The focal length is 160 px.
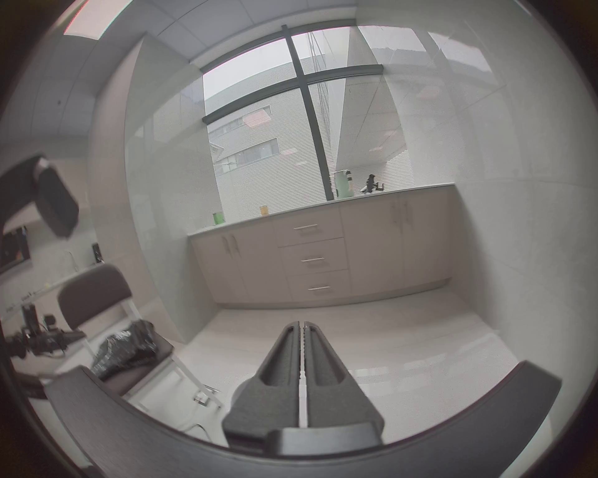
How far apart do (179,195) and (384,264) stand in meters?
1.690

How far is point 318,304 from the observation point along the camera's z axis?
3.997ft

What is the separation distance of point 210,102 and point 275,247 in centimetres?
196.3

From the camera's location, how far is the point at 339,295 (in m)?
1.107

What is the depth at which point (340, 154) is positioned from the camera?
1402 mm

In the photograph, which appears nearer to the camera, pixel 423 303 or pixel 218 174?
pixel 423 303

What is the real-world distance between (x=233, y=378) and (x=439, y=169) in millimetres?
1882

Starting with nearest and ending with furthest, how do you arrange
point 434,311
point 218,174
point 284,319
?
1. point 434,311
2. point 284,319
3. point 218,174

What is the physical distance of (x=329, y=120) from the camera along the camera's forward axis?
4.367 feet

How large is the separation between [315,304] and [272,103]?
1.972m

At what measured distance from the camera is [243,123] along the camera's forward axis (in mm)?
1458

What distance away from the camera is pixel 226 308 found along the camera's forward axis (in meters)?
1.447

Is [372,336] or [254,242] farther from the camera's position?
[254,242]

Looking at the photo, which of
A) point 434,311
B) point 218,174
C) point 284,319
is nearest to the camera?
point 434,311

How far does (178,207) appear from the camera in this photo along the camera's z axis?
114.5 cm

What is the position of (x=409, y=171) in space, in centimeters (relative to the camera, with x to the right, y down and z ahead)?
(106.0, -64.9, 128.8)

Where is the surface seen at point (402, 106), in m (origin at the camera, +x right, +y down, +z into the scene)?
(0.944, -1.199, 1.040)

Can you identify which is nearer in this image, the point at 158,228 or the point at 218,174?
the point at 158,228

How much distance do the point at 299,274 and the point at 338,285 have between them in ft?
0.948

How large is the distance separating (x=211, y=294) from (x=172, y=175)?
1113 mm

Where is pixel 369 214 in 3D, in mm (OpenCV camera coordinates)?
(431, -148, 926)

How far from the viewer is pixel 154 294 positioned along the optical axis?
2.844 ft

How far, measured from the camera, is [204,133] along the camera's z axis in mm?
1475
